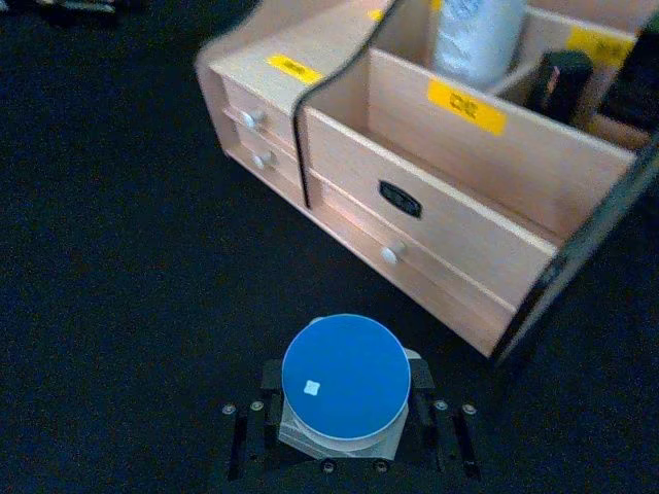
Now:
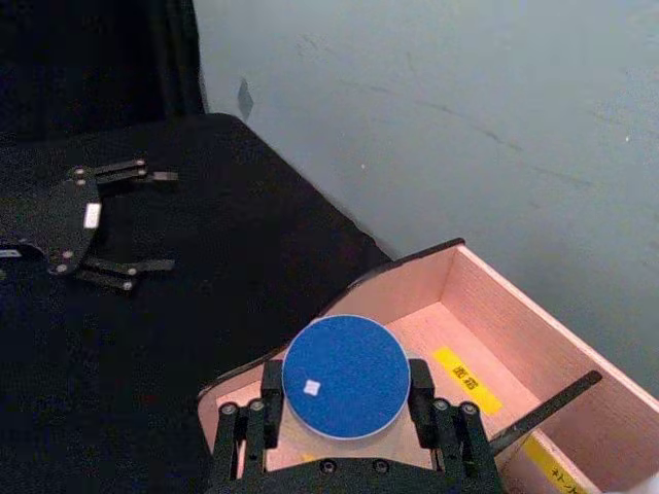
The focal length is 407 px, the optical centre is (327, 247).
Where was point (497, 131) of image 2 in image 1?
out of view
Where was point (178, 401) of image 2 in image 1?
[180, 135]
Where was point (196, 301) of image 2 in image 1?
[170, 81]
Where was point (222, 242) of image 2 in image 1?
[178, 44]
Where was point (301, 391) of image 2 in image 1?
moved
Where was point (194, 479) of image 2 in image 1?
[210, 166]
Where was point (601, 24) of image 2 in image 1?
out of view
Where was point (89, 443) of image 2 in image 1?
[119, 169]
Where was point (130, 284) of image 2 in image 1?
[111, 8]
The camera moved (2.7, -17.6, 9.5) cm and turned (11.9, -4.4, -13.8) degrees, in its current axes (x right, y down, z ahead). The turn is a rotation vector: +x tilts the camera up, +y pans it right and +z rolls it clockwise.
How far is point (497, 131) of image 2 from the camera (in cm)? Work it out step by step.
Match in image 1: out of view, so can't triangulate
Depth by eye ≈ 30.8 cm
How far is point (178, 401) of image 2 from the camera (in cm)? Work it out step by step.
Match in image 1: (180, 135)
Lens distortion: small
With the camera's turn undone = (180, 135) rotated by (-11.9, 4.4, 13.8) degrees = (238, 197)
Parallax in y = 197 - 401 = -204 px
Pixels from centre = 197 - 247 = -50 px
Depth = (focal length × move down - pixels from centre × move ahead) / parallax = (407 × (-17.6) - (-50) × 9.5) / (-204) = (-7163.2 - (-475)) / (-204) = -6688.2 / (-204) = 32.8 cm
